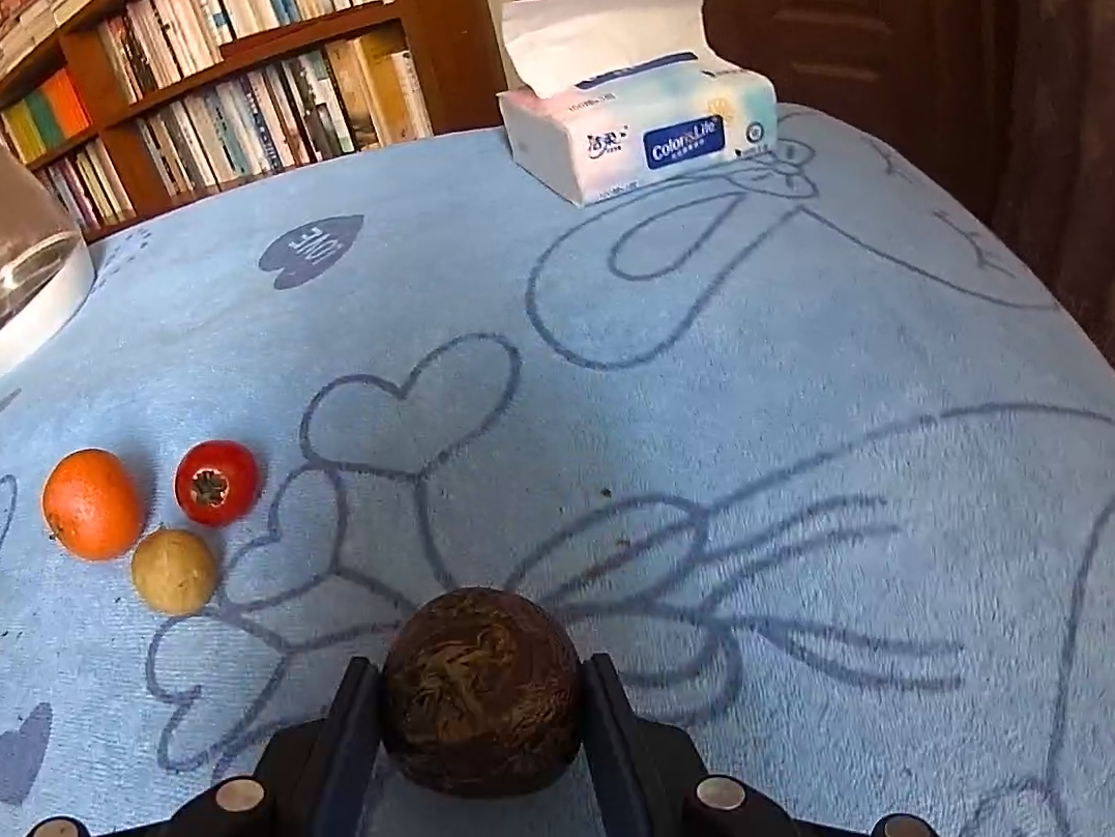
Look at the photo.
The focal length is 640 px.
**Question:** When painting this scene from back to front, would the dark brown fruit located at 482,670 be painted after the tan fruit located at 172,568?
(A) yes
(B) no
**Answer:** (A)

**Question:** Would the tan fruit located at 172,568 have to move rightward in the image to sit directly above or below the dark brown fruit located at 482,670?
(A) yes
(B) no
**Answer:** (A)

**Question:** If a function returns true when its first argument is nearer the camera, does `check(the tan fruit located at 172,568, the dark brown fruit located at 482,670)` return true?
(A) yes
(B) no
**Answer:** (B)

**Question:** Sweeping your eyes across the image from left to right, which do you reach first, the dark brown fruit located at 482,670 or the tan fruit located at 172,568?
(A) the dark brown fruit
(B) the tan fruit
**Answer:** (B)

